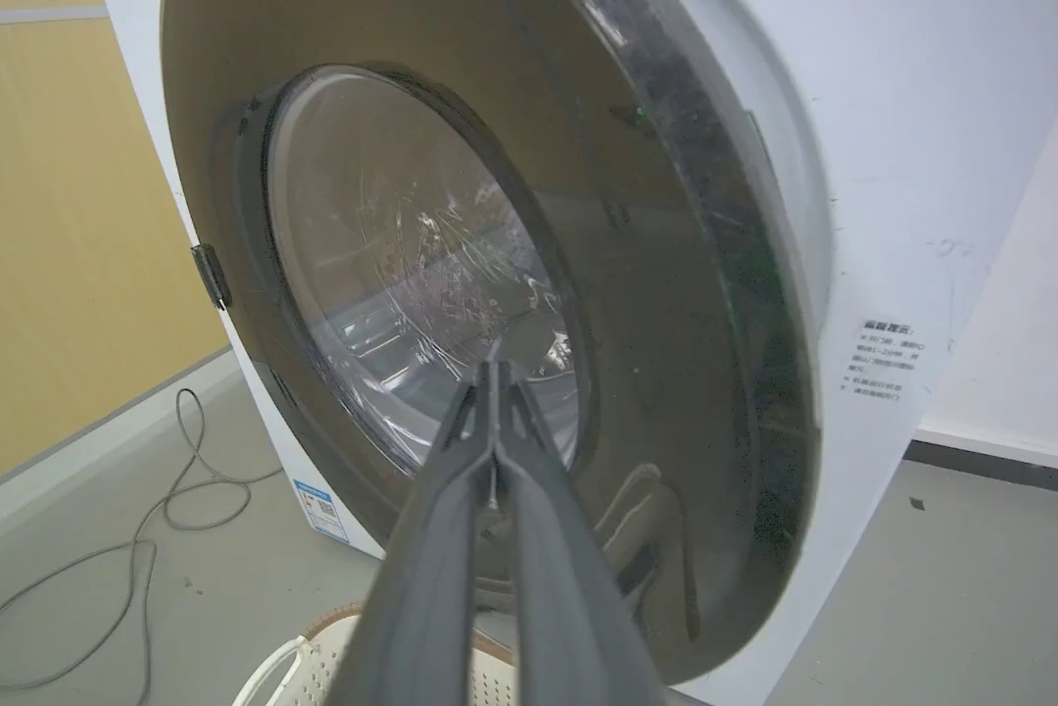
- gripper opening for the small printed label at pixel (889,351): 3.2 centimetres
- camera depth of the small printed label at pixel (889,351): 24.8 centimetres
